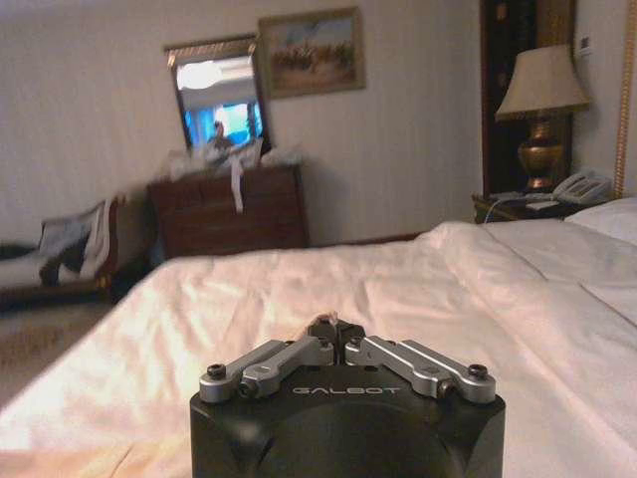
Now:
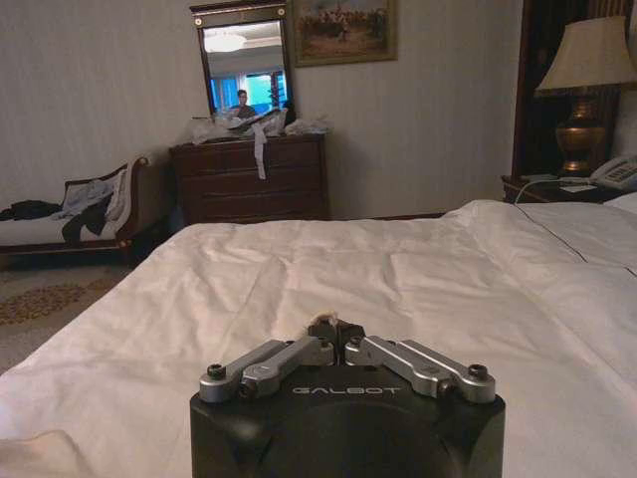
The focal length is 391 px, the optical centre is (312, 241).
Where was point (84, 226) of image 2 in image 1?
[62, 265]
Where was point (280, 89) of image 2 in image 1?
[255, 118]
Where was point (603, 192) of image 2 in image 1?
[565, 208]
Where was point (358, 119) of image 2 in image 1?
[332, 147]
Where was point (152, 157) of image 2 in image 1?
[130, 194]
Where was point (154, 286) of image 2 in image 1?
[134, 325]
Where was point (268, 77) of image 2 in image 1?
[244, 106]
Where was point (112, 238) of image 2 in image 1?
[92, 276]
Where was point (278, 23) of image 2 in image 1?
[249, 58]
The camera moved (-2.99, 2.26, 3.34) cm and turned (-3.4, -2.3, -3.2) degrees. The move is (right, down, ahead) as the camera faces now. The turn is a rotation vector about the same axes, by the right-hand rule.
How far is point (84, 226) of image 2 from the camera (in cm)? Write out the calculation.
In image 1: (62, 265)
Lens distortion: small
Corrected for the turn = (62, 265) rotated by (3.4, 2.3, 3.2) degrees = (83, 228)
Disparity in y = 228 − 226 = 2 px, too small to triangulate
Depth ≈ 289.1 cm
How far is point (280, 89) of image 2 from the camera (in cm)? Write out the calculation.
In image 1: (255, 118)
Lens distortion: small
Corrected for the turn = (255, 118) rotated by (3.4, 2.3, 3.2) degrees = (278, 90)
Disparity in x = 278 − 280 = -2 px, too small to triangulate
Depth ≈ 319.8 cm
